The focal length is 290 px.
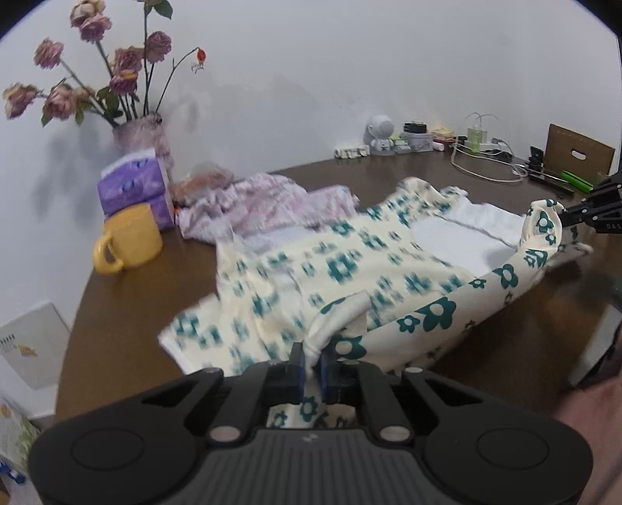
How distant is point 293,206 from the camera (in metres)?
0.422

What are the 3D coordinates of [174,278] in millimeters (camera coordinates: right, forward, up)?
(-193, 377, 5)

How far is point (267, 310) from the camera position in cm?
27.9

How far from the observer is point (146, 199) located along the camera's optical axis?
46.6cm

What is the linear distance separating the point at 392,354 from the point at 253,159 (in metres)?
0.730

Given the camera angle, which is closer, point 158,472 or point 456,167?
point 158,472

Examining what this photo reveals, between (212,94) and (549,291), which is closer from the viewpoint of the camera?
(549,291)

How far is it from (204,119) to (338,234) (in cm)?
55.0

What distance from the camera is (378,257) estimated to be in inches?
12.54

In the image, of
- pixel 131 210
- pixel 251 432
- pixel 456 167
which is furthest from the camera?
pixel 456 167

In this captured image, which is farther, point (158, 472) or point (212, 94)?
point (212, 94)

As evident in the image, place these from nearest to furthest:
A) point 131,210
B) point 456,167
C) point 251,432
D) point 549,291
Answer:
point 251,432 < point 549,291 < point 131,210 < point 456,167

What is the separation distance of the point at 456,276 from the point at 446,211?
0.650 ft

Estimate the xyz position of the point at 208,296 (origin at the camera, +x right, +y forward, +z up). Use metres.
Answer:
(-0.124, 0.334, -0.018)

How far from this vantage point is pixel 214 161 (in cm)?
70.5

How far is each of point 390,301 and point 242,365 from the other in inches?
6.15

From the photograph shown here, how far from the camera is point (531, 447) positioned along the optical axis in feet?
0.144

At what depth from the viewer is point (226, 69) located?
1.906 ft

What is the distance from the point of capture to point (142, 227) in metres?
0.403

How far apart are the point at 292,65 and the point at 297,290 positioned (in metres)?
0.698

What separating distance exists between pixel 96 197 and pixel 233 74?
487 mm

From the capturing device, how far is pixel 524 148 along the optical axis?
3.328 ft

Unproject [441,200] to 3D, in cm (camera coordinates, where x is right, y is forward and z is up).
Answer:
(21.2, 42.7, 13.4)
